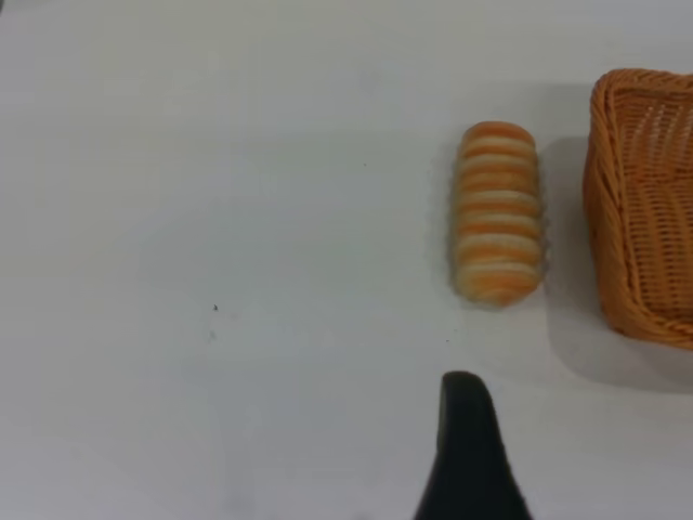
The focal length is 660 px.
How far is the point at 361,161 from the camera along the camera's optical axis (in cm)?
52.4

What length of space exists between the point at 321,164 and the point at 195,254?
0.396ft

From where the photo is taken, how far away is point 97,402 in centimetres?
43.3

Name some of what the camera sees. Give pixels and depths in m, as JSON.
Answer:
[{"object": "basket", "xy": [644, 206], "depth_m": 0.495}, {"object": "bread", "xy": [497, 211], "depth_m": 0.472}]

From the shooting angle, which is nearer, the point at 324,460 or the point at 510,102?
the point at 324,460

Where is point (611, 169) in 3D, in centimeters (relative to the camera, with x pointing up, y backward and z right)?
(6.3, -42.8, 16.5)

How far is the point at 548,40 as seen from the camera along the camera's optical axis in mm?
589

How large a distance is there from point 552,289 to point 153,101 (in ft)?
1.126

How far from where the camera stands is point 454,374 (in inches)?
17.96

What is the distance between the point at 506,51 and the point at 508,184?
163mm

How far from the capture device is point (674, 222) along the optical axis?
488 millimetres

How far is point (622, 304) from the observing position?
0.401 m

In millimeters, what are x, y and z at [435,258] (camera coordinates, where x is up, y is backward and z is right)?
(7, -493, 61)

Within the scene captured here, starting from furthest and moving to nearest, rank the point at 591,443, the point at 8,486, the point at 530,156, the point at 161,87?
the point at 161,87, the point at 530,156, the point at 591,443, the point at 8,486

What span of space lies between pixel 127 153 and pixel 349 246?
186mm

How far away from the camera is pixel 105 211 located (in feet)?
1.606

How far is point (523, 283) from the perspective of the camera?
1.485 feet

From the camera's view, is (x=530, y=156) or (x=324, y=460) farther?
(x=530, y=156)
